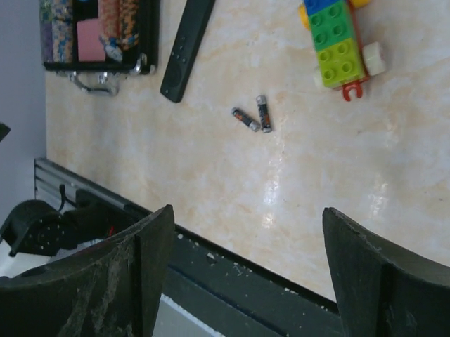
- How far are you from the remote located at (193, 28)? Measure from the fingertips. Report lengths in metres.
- 0.320 meters
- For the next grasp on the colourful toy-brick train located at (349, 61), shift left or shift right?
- right
